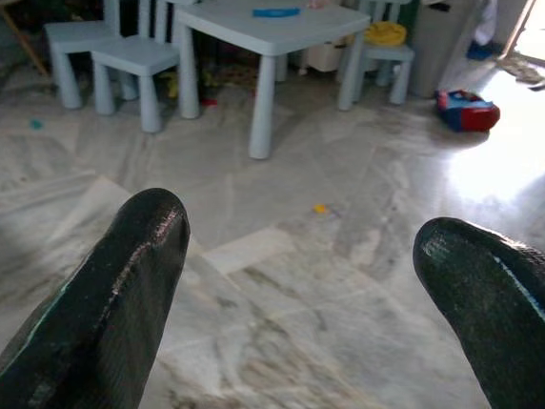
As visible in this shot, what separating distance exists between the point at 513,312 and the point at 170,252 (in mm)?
70

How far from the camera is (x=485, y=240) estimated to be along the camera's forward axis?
0.08m

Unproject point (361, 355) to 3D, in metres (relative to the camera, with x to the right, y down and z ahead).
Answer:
(0.219, 0.369, 0.948)

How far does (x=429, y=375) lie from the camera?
3.028ft

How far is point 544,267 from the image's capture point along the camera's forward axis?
6.9cm

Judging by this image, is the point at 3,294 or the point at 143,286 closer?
the point at 143,286

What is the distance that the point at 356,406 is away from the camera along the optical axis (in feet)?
2.81

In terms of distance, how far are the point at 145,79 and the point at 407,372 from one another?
1.32 metres

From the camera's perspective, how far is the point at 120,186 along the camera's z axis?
4.389 ft

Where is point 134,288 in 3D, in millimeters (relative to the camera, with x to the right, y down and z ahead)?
(-24, 15, 70)

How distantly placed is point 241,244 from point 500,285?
1.12 m

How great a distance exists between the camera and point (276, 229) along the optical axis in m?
1.25

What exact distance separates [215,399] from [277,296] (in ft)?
0.99

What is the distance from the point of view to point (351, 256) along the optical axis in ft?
3.91

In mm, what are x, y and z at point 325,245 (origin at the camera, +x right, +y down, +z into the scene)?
(167, 129, 1216)

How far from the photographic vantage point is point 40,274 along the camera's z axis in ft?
3.38

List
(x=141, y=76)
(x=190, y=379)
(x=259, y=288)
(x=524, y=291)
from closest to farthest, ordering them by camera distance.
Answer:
(x=524, y=291) < (x=190, y=379) < (x=259, y=288) < (x=141, y=76)

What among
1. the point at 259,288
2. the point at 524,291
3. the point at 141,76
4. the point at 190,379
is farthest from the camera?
the point at 141,76

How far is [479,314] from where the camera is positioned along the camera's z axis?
78 millimetres

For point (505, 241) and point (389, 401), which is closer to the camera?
point (505, 241)

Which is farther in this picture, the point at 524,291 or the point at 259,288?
the point at 259,288

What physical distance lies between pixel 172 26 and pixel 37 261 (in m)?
1.09

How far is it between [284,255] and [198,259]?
250 millimetres
